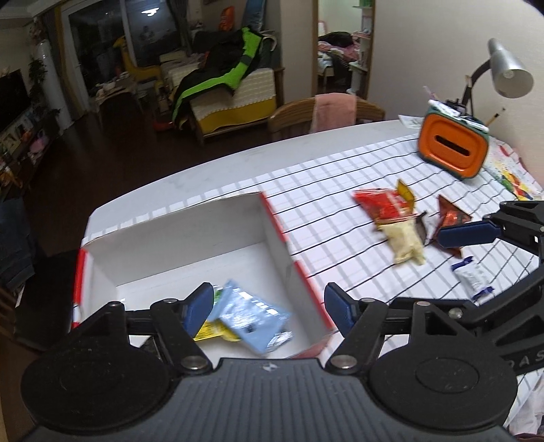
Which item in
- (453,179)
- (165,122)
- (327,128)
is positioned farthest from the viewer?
(165,122)

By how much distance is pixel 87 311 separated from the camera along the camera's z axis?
24.6 cm

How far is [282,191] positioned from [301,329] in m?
0.277

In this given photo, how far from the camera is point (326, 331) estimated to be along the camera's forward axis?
22.6 centimetres

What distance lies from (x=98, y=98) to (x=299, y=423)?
340.7 cm

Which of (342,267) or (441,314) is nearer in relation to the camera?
(441,314)

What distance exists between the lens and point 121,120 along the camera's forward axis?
2.692 metres

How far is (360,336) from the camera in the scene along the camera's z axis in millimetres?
68

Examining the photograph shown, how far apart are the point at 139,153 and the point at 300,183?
6.672 feet

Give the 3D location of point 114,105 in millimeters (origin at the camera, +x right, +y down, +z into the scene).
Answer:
(-2004, -1580, 2576)

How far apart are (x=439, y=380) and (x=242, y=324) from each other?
0.835ft

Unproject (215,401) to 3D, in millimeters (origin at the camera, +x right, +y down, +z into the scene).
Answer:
(-12, 38, 46)

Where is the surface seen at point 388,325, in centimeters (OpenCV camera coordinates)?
(4.3, 3.5, 8.0)

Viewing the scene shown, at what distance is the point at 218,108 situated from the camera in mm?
1748

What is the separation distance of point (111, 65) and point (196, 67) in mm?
2587

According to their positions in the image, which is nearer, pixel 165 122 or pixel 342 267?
pixel 342 267

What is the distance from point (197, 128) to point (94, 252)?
1.757 metres

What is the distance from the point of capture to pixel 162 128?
2225mm

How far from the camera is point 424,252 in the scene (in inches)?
15.09

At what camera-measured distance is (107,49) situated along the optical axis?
2.849 metres

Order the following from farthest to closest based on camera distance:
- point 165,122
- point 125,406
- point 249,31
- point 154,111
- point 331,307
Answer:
point 154,111, point 165,122, point 249,31, point 331,307, point 125,406

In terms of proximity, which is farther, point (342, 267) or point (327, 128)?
point (327, 128)

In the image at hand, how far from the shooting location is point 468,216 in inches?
14.50
